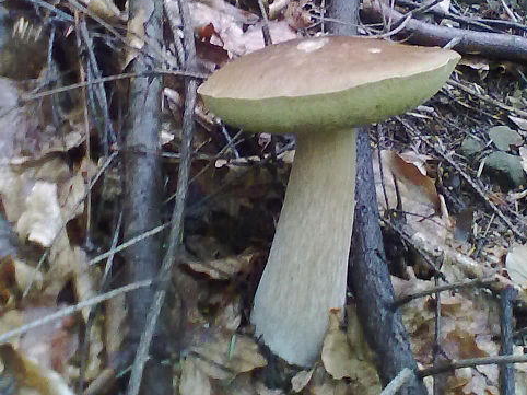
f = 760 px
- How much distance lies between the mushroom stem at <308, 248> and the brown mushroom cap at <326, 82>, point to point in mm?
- Approximately 109mm.
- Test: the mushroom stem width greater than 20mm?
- Yes.
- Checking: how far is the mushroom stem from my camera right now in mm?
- It's 404mm away.
